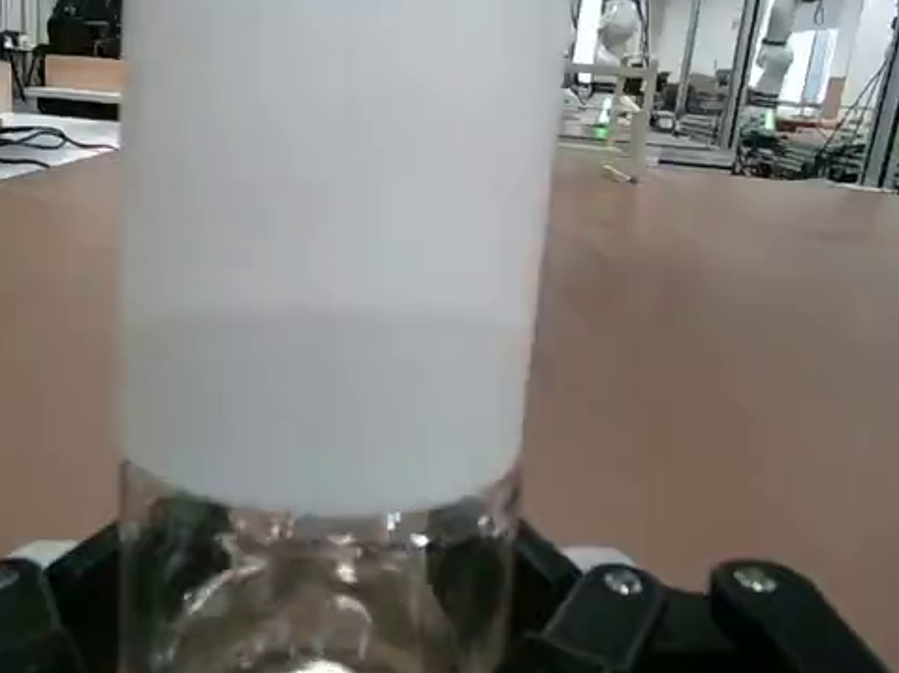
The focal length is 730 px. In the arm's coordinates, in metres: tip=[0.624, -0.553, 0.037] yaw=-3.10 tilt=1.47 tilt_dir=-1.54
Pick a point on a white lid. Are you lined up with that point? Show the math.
White lid: pixel (345, 126)
Going straight down, the gripper lands at: (326, 644)
Gap right in the picture ≈ -0.001 m
Gap up in the picture ≈ -0.063 m, ignoring height (the point only appears above the landing spot because of the viewpoint)
Picture right, in the arm's axes = (cos(yaw), sin(yaw)) = (cos(-3.10), sin(-3.10)) = (-0.999, -0.042)
Picture up, in the arm's axes = (-sin(yaw), cos(yaw)) = (0.042, -0.999)
Move = gap right * picture right + gap up * picture up = -0.001 * (-0.999, -0.042) + (-0.063) * (0.042, -0.999) = (-0.002, 0.063) m
New position = tip + move = (0.624, -0.553) + (-0.002, 0.063) = (0.622, -0.490) m
Distance to move = sqrt((-0.002)^2 + 0.063^2) = 0.063 m
Lined up (within 0.02 m)? 0.063 >= 0.02, so no
